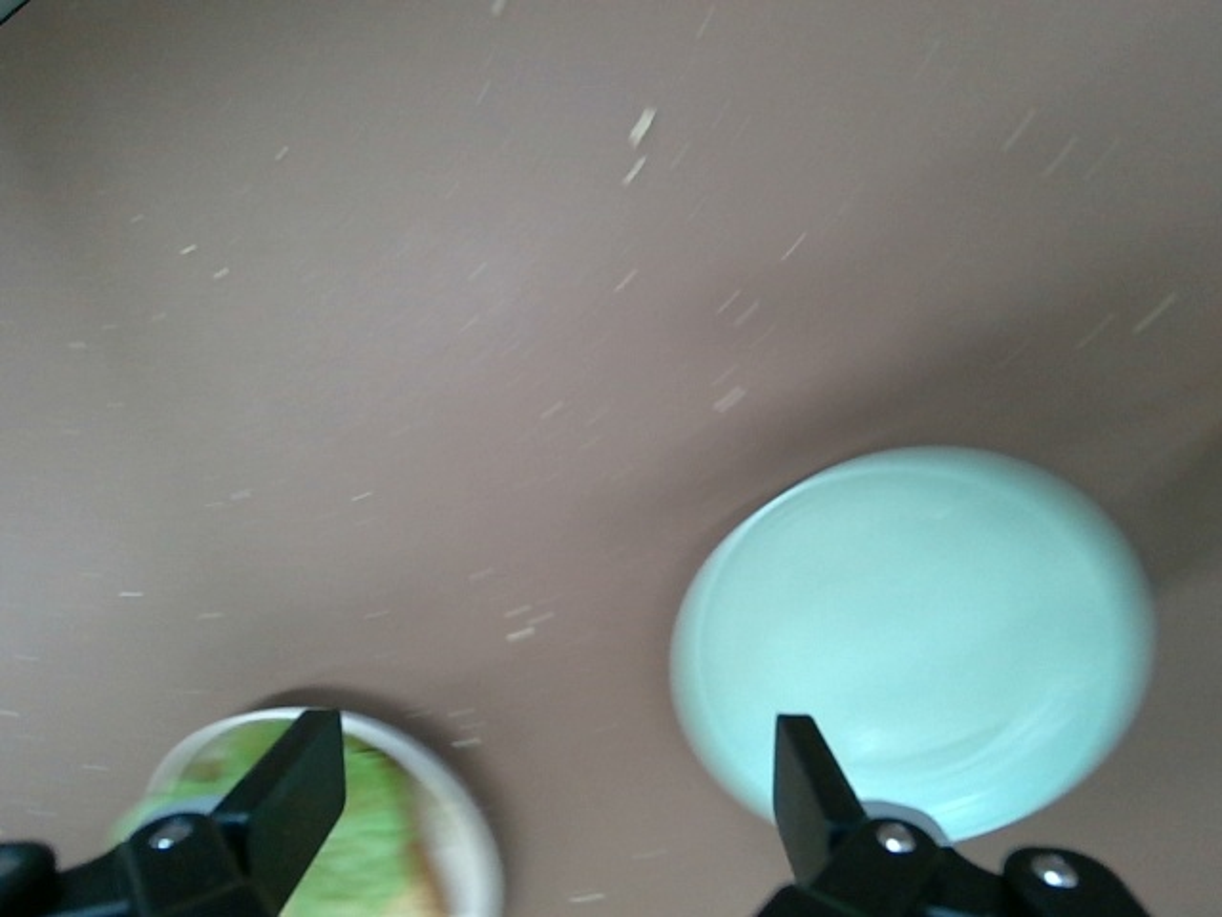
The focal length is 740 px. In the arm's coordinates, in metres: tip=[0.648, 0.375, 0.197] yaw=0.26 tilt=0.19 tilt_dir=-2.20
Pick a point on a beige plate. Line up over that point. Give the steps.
Beige plate: pixel (459, 822)
Where the gripper would land: (651, 488)
Offset right in the image: about -0.106 m
Offset up in the image: about -0.194 m
Image right, in the arm's axes = (cos(yaw), sin(yaw)) = (cos(0.26), sin(0.26)) = (0.966, 0.257)
Image up, in the arm's axes = (-sin(yaw), cos(yaw)) = (-0.257, 0.966)
Move = offset right * image right + offset up * image up = -0.106 * (0.966, 0.257) + (-0.194) * (-0.257, 0.966) = (-0.053, -0.215) m
Goal = tip + move = (0.648, 0.375) + (-0.053, -0.215) = (0.595, 0.160) m
Length of the move = sqrt((-0.053)^2 + (-0.215)^2) = 0.221 m
Already lined up (within 0.02 m)? 0.221 >= 0.02, so no
